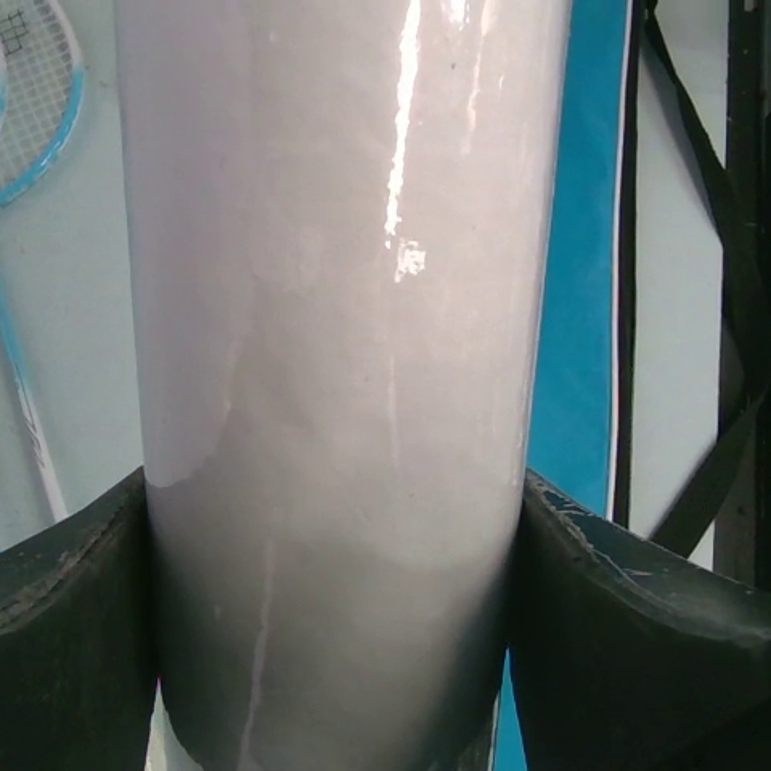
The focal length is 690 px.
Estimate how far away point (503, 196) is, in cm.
8.6
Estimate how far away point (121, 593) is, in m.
0.102
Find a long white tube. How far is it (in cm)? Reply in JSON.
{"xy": [342, 124], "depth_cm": 7.8}
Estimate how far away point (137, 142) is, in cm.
9.1
